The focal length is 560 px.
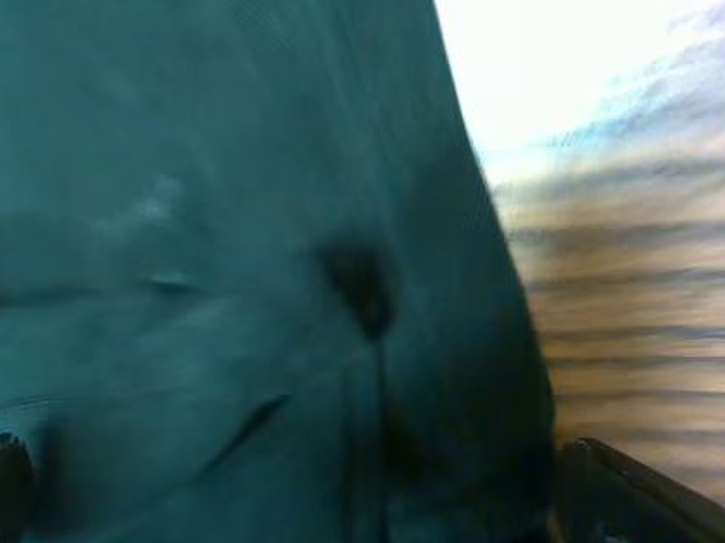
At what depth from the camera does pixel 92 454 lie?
0.407 ft

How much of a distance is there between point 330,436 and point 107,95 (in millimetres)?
86

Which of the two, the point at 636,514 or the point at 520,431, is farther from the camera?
the point at 520,431

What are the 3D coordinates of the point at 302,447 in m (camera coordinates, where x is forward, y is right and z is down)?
(0.116, -0.013, 0.036)

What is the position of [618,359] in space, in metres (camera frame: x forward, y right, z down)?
(0.104, 0.044, 0.015)

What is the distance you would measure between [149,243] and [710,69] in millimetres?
106

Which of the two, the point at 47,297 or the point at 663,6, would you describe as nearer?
the point at 663,6

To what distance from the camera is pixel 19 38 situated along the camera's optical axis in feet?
0.376

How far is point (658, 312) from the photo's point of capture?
0.335 ft

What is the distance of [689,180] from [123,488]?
0.129 meters

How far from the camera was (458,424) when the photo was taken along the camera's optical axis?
4.35 inches

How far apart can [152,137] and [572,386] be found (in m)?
0.095

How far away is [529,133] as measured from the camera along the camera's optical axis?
0.102 meters

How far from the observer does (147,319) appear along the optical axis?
0.117 meters

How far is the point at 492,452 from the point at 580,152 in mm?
57

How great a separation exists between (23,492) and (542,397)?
92mm

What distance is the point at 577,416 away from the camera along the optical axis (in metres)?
0.107

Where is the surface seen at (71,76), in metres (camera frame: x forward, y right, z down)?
(0.114, -0.063, -0.043)

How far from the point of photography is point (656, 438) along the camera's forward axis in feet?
0.345

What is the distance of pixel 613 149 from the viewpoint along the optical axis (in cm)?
10.0
